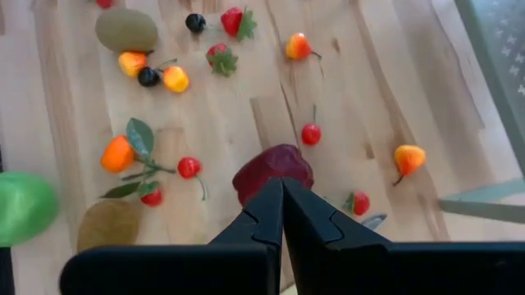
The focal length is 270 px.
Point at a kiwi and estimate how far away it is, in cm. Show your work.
Pixel: (126, 29)
Edge pixels: (95, 30), (157, 30)
Size in pixels = 157 - 95 = 62 px
Real size ≈ 7.0 cm
Distance from the camera = focal length · real size / size in pixels = 270 · 7.0 / 62 = 30.5 cm
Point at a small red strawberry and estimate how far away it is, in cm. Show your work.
Pixel: (221, 57)
Edge pixels: (210, 47), (232, 72)
Size in pixels = √((232 - 210)² + (72 - 47)²) = 33 px
Real size ≈ 3.8 cm
Distance from the camera = focal length · real size / size in pixels = 270 · 3.8 / 33 = 31.1 cm
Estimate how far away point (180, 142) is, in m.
0.331
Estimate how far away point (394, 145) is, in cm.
32.7
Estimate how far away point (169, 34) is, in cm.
35.3
